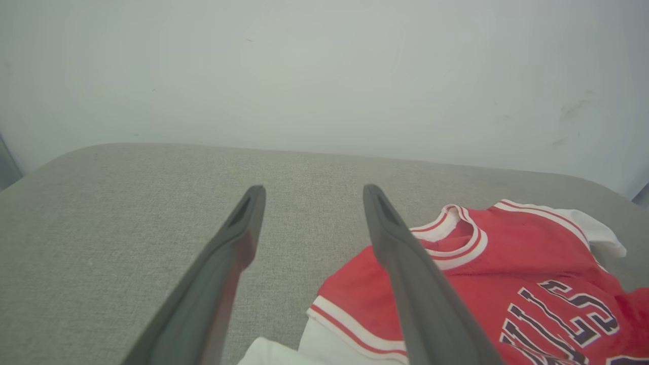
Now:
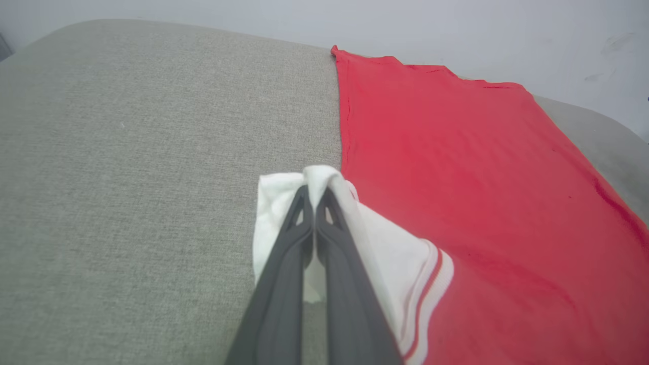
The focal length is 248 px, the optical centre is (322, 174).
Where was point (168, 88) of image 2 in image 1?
[141, 217]
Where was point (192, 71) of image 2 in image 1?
[168, 195]
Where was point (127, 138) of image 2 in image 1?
[92, 277]
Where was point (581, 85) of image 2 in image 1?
[550, 150]
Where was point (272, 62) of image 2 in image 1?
[244, 176]
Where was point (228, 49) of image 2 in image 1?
[205, 168]
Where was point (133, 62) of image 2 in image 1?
[114, 192]
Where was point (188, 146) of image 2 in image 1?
[149, 280]
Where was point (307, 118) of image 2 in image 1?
[270, 235]
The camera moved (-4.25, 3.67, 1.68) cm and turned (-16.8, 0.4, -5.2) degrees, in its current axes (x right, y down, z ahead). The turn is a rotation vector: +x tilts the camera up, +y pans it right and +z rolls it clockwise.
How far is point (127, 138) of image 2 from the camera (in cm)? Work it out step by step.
In image 1: (92, 277)
Lens distortion: too large to triangulate
Estimated depth ~ 19.2 cm
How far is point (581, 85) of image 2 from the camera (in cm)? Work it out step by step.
In image 1: (550, 150)
Lens distortion: too large to triangulate
Estimated depth ~ 63.0 cm
